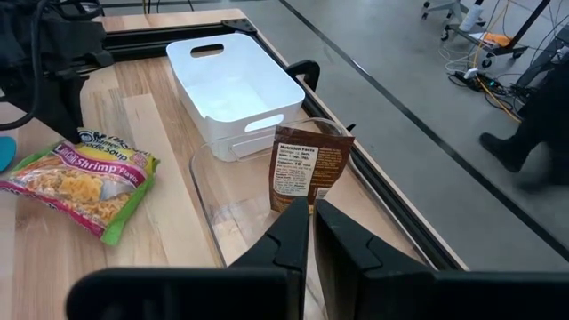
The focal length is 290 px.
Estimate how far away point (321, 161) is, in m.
0.298
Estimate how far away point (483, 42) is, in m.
2.680
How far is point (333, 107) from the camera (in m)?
2.011
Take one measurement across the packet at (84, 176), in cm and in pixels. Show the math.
True size ≈ 13.4 cm
Opposite edges: (38, 153), (138, 203)
Apparent size = √((138 − 38)² + (203 − 153)²) = 112 px
